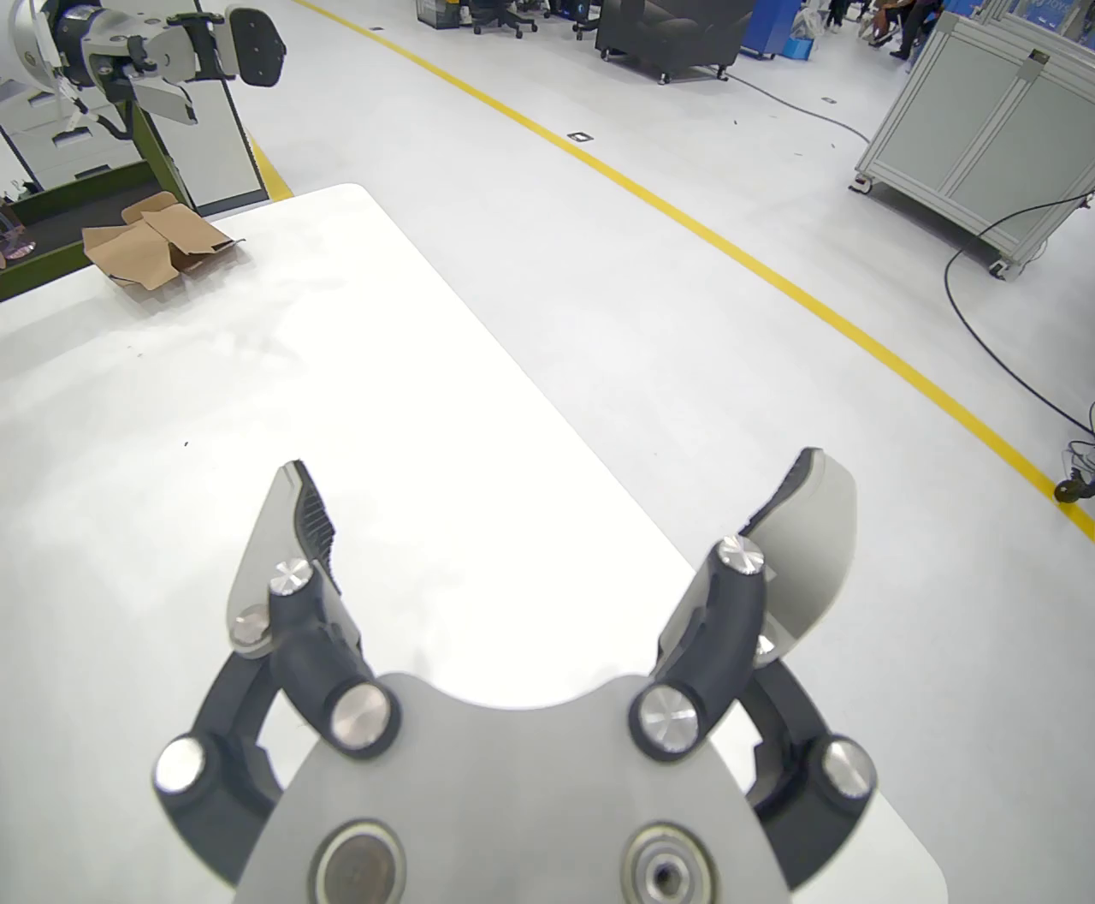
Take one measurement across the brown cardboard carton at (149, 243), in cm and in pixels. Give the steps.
Real size ≈ 13.5 cm
Endpoints: (100, 268), (201, 218)
Size in pixels = √((201 − 100)² + (268 − 218)²) = 113 px
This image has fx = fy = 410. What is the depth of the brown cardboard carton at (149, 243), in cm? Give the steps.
Distance from the camera = focal length × real size / size in pixels = 410 × 13.5 / 113 = 49.0 cm
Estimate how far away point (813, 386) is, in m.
1.340
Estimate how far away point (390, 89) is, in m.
2.184
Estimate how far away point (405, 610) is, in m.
0.309
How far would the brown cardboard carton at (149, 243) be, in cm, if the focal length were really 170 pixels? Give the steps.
Distance from the camera = focal length × real size / size in pixels = 170 × 13.5 / 113 = 20.3 cm
